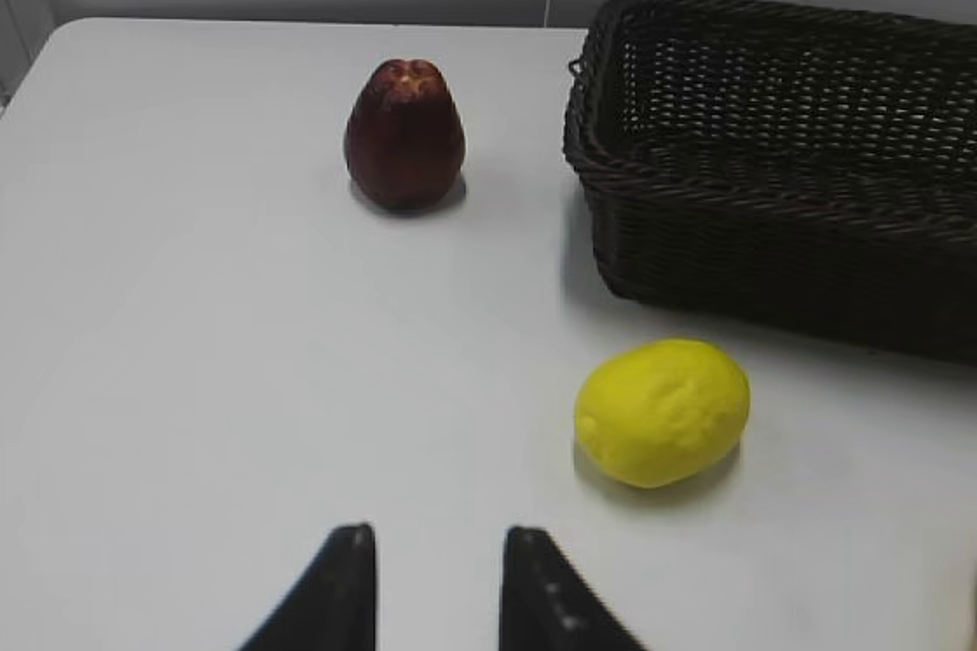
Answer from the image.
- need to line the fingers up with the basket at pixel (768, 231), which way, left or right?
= right
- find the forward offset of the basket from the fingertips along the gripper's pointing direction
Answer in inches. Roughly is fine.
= 11
